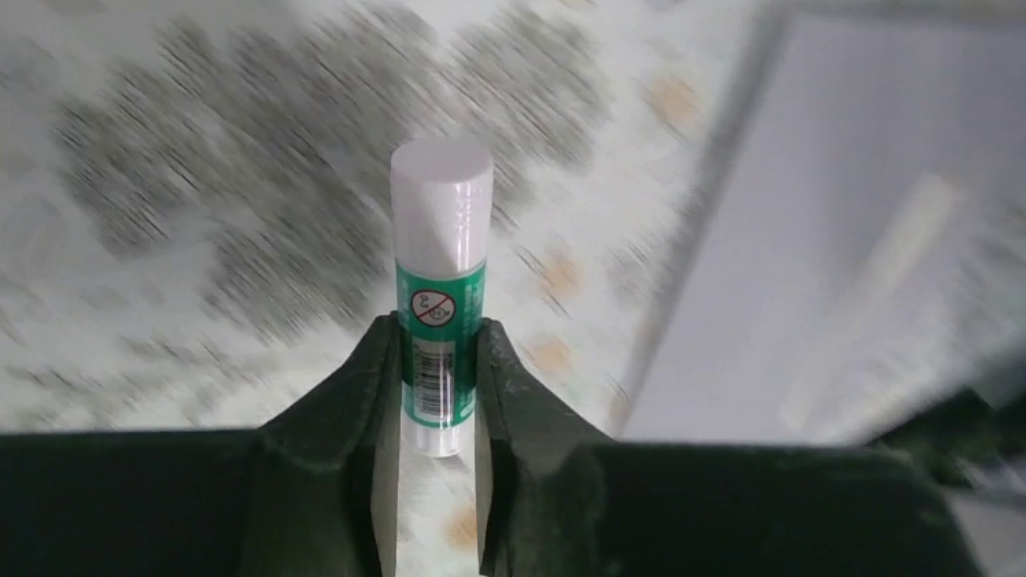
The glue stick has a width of 0.02m.
